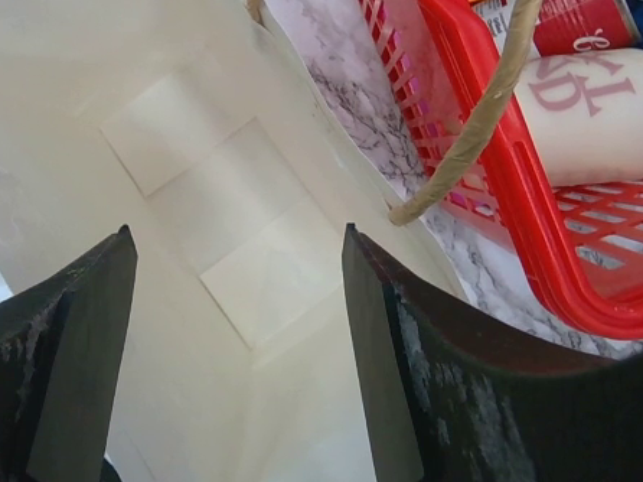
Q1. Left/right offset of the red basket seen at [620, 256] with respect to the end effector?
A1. right: 6.0 inches

